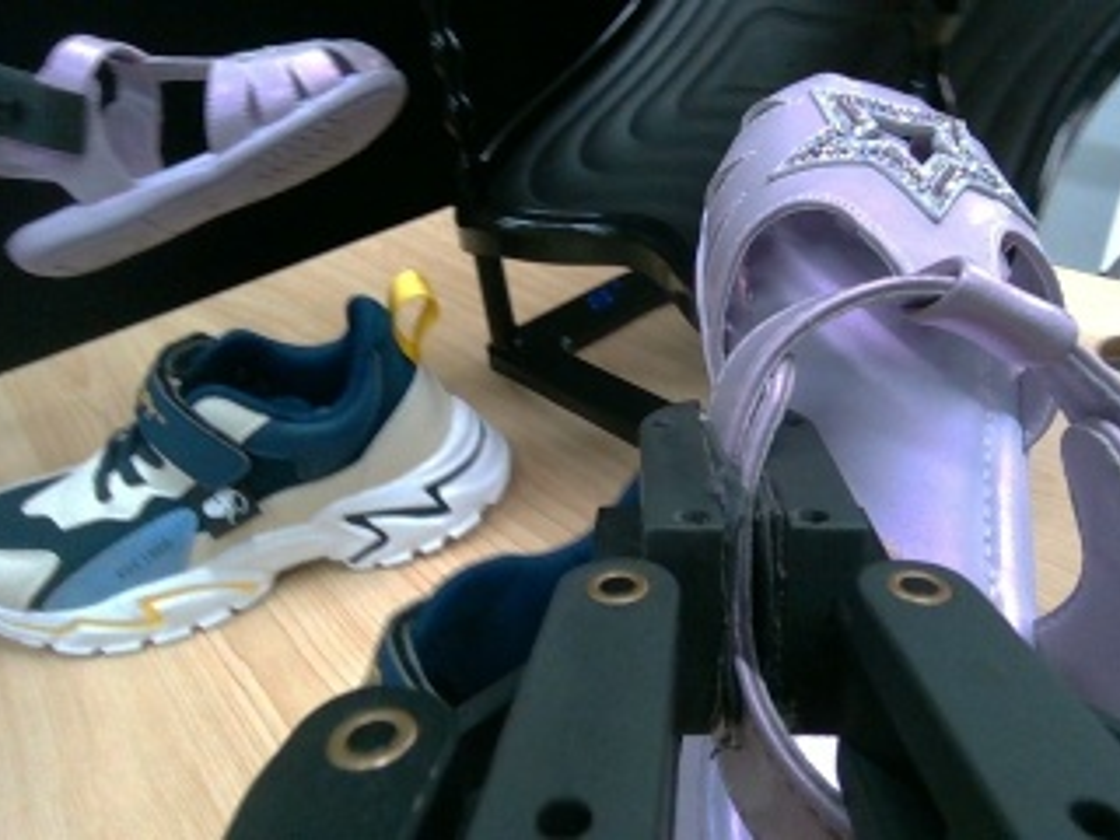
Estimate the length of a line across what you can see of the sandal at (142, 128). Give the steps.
True size ≈ 13.6 cm
Endpoints: (29, 177), (344, 42)
Apparent size = √((344 − 29)² + (177 − 42)²) = 343 px
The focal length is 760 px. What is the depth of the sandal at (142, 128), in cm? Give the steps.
Distance = focal length × true size ÷ apparent size = 760 × 13.6 ÷ 343 = 30.1 cm
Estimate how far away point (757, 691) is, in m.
0.080
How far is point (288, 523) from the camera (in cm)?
30.8
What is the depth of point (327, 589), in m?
0.323
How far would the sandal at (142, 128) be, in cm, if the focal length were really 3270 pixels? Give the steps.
Distance = focal length × true size ÷ apparent size = 3270 × 13.6 ÷ 343 = 129.7 cm
